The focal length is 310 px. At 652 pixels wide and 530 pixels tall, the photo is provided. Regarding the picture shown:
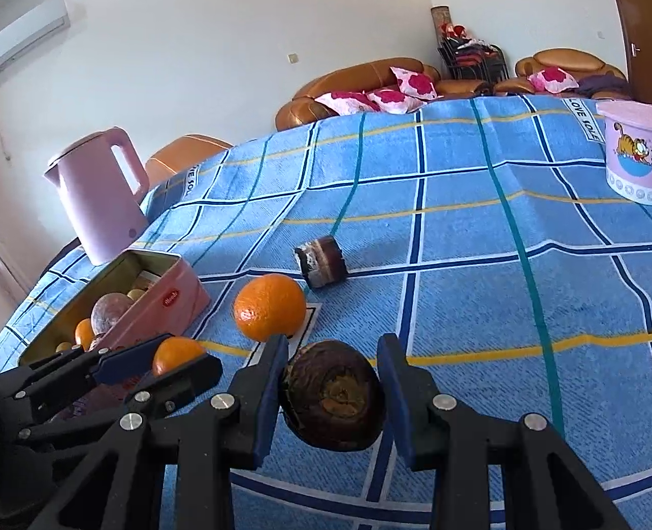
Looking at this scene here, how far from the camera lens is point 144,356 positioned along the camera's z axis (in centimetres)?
15.4

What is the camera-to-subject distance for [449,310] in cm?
17.1

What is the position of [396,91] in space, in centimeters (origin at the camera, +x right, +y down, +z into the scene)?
(61.3, -152.3, 238.4)

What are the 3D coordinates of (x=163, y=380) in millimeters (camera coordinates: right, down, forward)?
(-73, 52, 119)

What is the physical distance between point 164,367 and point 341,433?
0.329 feet

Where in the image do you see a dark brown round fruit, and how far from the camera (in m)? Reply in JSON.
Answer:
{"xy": [334, 403], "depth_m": 0.096}

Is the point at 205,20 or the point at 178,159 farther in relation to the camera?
the point at 205,20

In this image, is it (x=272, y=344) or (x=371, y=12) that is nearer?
(x=272, y=344)

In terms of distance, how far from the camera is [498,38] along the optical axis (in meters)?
2.685

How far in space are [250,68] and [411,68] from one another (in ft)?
5.707

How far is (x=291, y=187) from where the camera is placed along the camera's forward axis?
0.399m

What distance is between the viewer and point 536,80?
7.094 ft

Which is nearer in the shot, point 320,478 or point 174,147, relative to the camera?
point 320,478

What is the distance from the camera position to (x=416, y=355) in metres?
0.156

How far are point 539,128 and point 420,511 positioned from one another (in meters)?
0.391

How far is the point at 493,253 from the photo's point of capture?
0.193m

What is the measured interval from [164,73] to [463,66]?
10.553 feet

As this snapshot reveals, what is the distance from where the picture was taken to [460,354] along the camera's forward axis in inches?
5.72
